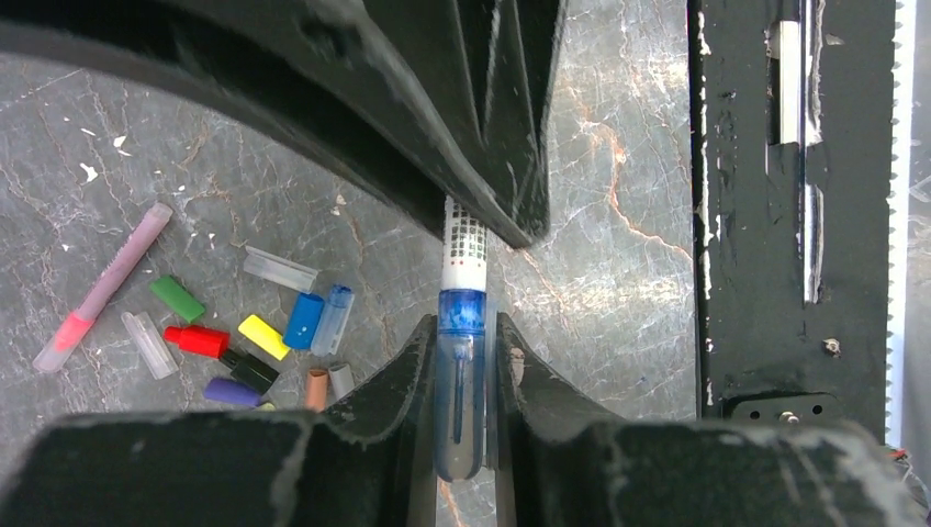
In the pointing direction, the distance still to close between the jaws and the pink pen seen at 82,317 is 68 millimeters.
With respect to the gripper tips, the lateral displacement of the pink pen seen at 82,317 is 220 millimeters left.
